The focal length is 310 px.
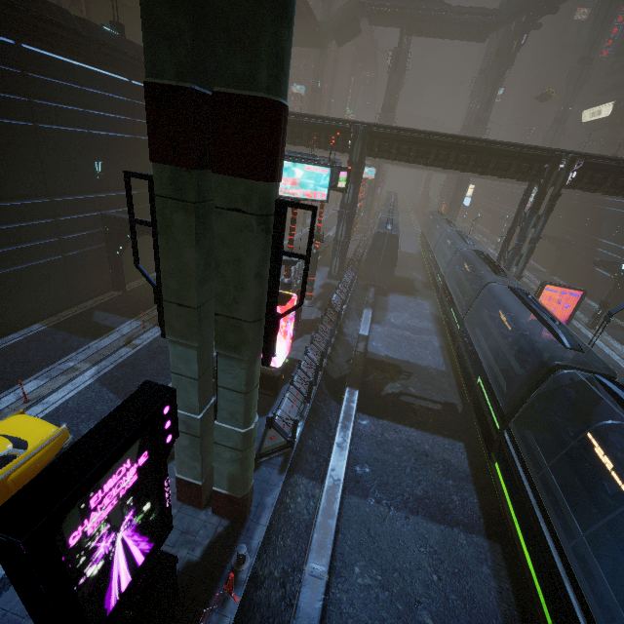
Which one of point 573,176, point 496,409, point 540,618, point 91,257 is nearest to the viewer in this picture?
point 540,618

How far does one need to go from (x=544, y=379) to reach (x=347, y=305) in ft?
47.8

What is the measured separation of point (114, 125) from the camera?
1755 centimetres

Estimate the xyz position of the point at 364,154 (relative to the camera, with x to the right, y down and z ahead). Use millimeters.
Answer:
(4073, -12294, 24359)

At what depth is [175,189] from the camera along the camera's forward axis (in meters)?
5.25

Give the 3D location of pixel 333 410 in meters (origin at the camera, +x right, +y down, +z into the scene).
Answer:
(1.04, 4.69, 14.78)

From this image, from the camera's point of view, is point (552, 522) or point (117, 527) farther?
point (552, 522)

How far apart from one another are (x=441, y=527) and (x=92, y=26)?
27.7 meters

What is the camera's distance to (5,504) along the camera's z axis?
10.3 ft

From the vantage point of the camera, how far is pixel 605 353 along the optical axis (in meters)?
22.4

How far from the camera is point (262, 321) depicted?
6.22 meters

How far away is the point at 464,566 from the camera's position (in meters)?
9.74

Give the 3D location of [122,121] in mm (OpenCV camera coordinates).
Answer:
(-10922, -10978, 17969)

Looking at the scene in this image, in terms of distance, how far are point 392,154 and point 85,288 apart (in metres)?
22.0

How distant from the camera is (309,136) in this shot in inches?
914

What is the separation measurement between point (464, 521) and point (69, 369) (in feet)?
54.8

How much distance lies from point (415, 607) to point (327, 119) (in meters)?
26.9

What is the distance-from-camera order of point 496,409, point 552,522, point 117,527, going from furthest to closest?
point 496,409 > point 552,522 > point 117,527

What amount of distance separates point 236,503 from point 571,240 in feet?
157

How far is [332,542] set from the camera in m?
9.15

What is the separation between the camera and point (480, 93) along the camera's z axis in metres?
58.9

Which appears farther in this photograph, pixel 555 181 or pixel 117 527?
pixel 555 181

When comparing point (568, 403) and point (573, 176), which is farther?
point (573, 176)
